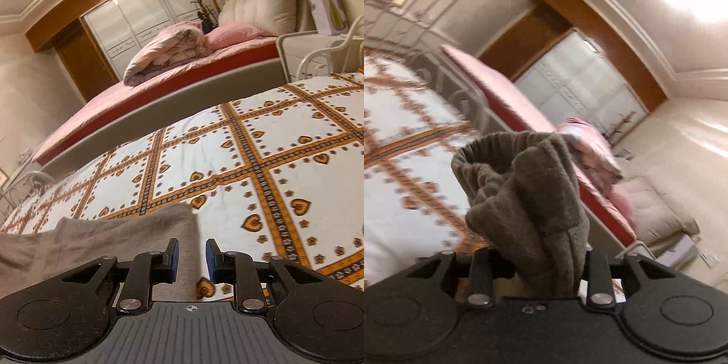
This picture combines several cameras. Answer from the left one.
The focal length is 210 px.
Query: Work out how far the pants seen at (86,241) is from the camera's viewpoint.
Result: Maybe 31.4 cm.
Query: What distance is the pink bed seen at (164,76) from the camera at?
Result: It's roughly 107.0 cm from the lens.
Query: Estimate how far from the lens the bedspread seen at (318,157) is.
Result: Estimated at 26.2 cm.
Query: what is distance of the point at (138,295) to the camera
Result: Close to 6.0 cm.
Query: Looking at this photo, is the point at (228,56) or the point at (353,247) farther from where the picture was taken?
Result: The point at (228,56) is more distant.
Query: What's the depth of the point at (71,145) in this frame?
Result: It's 125.6 cm away.
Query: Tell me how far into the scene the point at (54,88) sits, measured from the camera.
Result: 329.5 cm.
